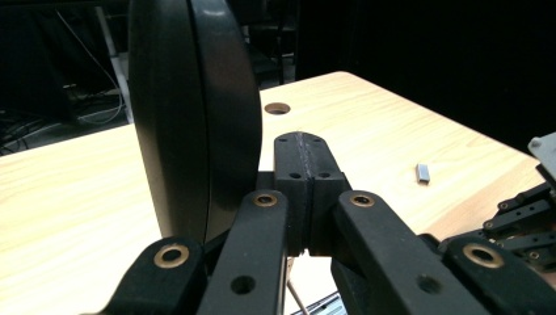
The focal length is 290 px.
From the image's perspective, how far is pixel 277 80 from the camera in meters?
1.354

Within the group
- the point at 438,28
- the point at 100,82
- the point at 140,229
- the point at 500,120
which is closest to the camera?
the point at 140,229

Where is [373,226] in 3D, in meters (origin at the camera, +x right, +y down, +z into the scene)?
(0.021, 0.015, 0.064)

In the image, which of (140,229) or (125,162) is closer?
(140,229)

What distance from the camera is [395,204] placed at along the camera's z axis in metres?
0.353

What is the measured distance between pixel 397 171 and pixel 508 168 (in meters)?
0.166

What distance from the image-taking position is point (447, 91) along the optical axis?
110.7 cm

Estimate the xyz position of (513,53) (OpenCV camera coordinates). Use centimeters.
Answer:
(73.5, -32.6, 88.2)

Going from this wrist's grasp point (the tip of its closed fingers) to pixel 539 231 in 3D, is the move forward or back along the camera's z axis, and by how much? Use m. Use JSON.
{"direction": "forward", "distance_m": 0.130}

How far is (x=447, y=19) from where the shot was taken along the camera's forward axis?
1.031 metres

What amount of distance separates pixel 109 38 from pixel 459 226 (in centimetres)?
168.4

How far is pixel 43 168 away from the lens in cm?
39.2

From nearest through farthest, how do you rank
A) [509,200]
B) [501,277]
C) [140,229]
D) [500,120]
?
1. [501,277]
2. [509,200]
3. [140,229]
4. [500,120]

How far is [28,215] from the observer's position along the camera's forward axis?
327mm

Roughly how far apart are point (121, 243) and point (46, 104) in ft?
4.741

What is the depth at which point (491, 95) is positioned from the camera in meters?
0.968

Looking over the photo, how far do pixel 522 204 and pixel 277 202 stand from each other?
0.908ft

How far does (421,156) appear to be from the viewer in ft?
1.414

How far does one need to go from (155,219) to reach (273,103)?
323mm

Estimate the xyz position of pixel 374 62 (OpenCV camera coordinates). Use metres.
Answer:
(0.484, -0.478, 1.426)

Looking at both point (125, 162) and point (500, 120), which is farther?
point (500, 120)

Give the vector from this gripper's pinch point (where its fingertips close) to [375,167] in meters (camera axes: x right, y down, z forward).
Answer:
(0.131, 0.012, 0.298)

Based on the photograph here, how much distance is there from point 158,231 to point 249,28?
1687mm

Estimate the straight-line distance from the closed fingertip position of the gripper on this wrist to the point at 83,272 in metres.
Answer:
0.281

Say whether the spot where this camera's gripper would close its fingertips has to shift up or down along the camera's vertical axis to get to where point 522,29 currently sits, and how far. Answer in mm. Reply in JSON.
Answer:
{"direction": "up", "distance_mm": 384}

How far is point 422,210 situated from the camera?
13.58 inches

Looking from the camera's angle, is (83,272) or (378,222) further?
(83,272)
